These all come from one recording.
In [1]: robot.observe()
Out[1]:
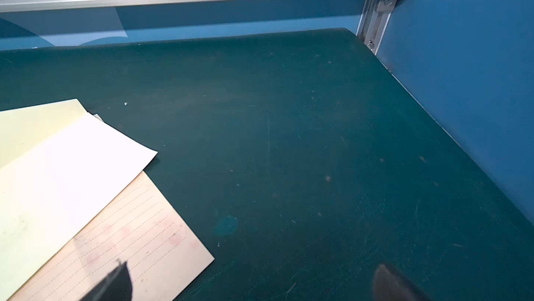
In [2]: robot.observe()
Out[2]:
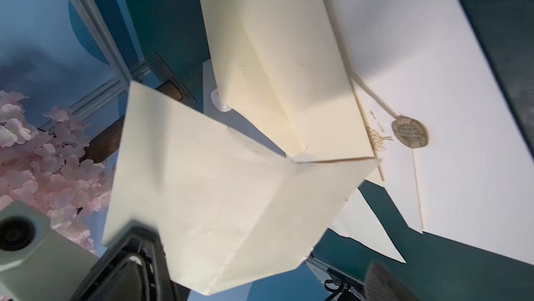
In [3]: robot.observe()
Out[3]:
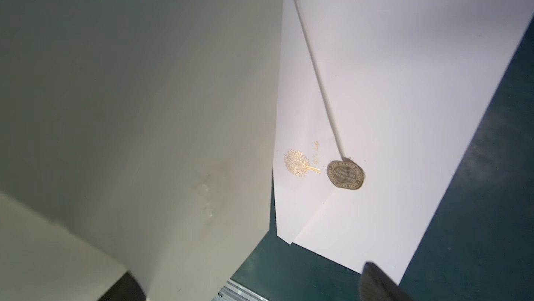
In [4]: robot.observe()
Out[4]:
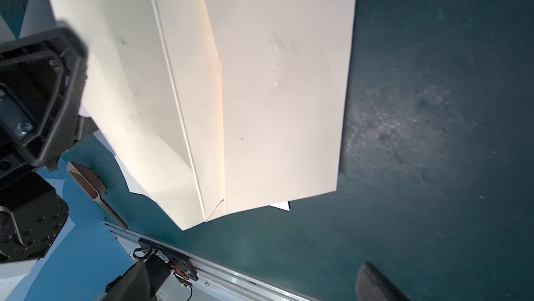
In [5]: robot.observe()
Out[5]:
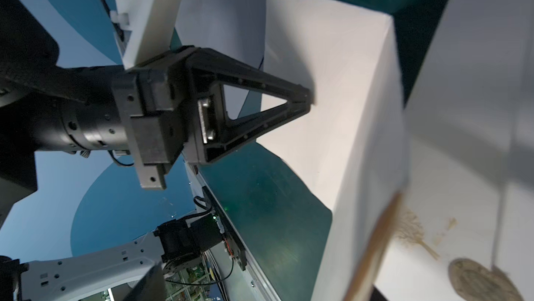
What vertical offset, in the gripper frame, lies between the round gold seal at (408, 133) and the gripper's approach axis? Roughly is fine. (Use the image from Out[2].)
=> 14 millimetres up.
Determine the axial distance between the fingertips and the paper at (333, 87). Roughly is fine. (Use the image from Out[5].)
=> 81 millimetres.
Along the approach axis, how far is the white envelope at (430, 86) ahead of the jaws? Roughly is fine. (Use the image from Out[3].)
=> 54 millimetres.
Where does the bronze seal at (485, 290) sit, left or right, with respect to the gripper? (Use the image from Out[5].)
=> Right.
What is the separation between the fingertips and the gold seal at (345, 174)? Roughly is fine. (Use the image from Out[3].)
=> 105 millimetres.
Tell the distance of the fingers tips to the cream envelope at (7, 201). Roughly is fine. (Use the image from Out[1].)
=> 232 millimetres.
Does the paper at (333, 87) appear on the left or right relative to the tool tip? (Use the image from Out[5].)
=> Right.
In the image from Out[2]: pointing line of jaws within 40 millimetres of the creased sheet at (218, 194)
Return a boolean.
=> True
